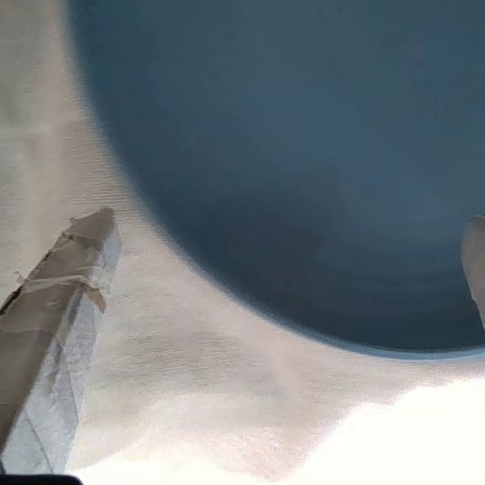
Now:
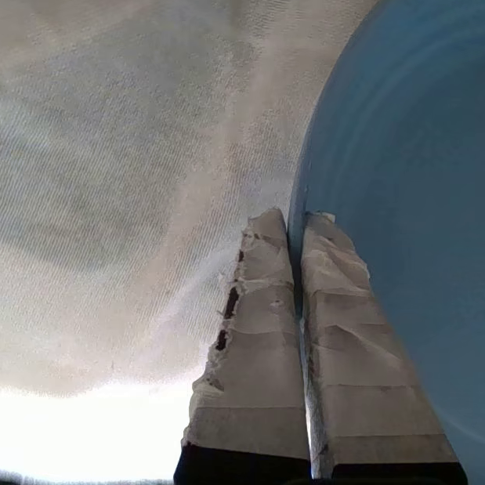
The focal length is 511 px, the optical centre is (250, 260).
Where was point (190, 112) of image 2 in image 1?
[15, 223]
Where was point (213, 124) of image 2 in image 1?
[42, 226]
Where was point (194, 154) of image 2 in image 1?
[37, 260]
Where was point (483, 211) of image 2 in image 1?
[343, 203]
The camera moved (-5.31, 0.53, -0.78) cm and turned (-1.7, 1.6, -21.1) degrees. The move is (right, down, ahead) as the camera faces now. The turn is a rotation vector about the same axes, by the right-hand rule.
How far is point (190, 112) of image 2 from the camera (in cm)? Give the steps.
In image 1: (15, 223)
Lens distortion: small
Corrected for the turn = (15, 223) rotated by (1.7, -1.6, 21.1) degrees = (29, 121)
Disparity in x = 29 − 190 = -161 px
Pixels from centre = 29 − 250 = -221 px
Depth = (focal length × move right − pixels from centre × move ahead) ÷ disparity = (511 × (-5.31) − (-221) × (-0.78)) ÷ (-161) = (-2713.41 − 172.38) ÷ (-161) = -2885.79 ÷ (-161) = 17.9 cm
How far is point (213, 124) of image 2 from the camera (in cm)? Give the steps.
In image 1: (42, 226)
Lens distortion: small
Corrected for the turn = (42, 226) rotated by (1.7, -1.6, 21.1) degrees = (54, 134)
Disparity in x = 54 − 213 = -159 px
Pixels from centre = 54 − 250 = -196 px
Depth = (focal length × move right − pixels from centre × move ahead) ÷ disparity = (511 × (-5.31) − (-196) × (-0.78)) ÷ (-159) = (-2713.41 − 152.88) ÷ (-159) = -2866.29 ÷ (-159) = 18.0 cm
